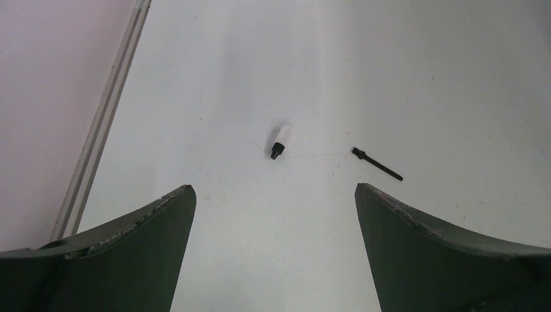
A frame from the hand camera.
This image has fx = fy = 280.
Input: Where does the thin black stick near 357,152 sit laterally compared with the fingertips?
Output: 119 mm to the right
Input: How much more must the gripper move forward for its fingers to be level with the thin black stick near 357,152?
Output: 187 mm
